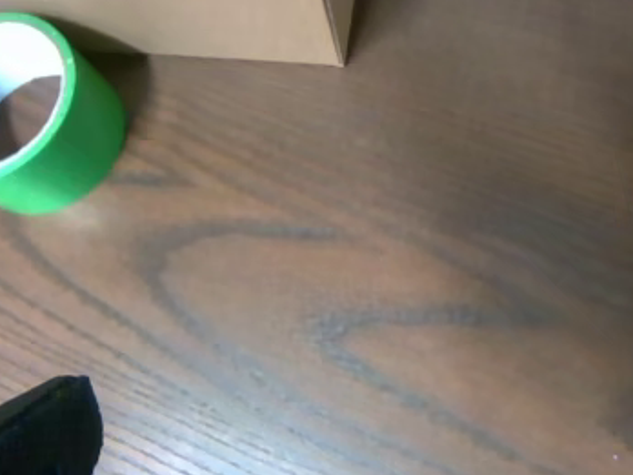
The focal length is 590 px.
Q1. Does the spot at pixel (x=324, y=353) fall at a range of less than 5 inches from the camera?
A1. nope

Q2. Tell me the distance from the viewpoint to the spot at pixel (x=588, y=161).
A2. I'd say 11 inches.

Q3. does the spot at pixel (x=506, y=126) sit further than 20 inches away from the lens
A3. nope

Q4. Estimate the distance from the camera to the spot at pixel (x=419, y=181).
A4. Looks like 11 inches.

Q5. please estimate depth for the spot at pixel (x=577, y=124)
A5. The spot at pixel (x=577, y=124) sits about 11 inches away.

Q6. How far back from the lens is the spot at pixel (x=544, y=419)?
A6. It's about 10 inches away.

Q7. The spot at pixel (x=193, y=459) is how far from the camera?
A7. I'd say 11 inches.

